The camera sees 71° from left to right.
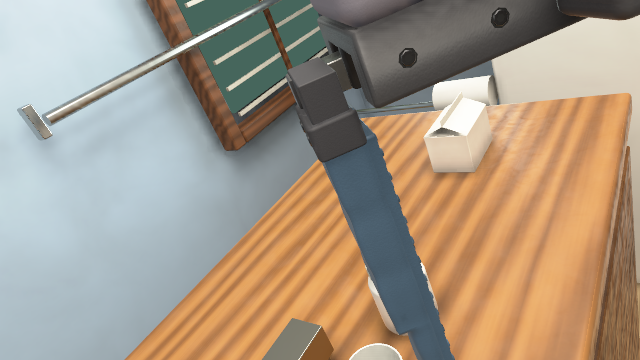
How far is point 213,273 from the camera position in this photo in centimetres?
91.7

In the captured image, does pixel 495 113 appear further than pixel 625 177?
Yes

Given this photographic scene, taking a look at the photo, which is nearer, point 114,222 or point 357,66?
point 357,66

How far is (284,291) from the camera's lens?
2.577 feet

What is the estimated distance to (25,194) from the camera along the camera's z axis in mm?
1268

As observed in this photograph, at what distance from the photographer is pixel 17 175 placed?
125.3 cm

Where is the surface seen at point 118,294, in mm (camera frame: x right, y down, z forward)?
(-670, 380, 1481)

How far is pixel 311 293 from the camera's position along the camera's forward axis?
75.5cm

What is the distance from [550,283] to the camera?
0.598 m

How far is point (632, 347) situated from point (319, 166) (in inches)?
32.88

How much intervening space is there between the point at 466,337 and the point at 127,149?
4.220 ft

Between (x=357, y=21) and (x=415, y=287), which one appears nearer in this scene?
(x=357, y=21)

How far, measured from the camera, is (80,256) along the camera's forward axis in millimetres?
1386

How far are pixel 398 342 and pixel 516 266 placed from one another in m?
0.205

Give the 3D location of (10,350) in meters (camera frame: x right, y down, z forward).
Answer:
(-0.863, 0.475, 1.242)

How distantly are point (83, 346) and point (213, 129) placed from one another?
877 millimetres

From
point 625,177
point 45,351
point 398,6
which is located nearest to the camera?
point 398,6

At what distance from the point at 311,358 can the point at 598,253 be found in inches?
16.37

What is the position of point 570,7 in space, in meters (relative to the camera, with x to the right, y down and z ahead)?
(0.057, -0.039, 0.102)

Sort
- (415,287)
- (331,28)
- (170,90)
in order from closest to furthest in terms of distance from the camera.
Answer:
1. (331,28)
2. (415,287)
3. (170,90)

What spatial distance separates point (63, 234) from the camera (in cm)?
134.7

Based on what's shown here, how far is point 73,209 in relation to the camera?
1369mm

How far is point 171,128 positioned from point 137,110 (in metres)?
0.141
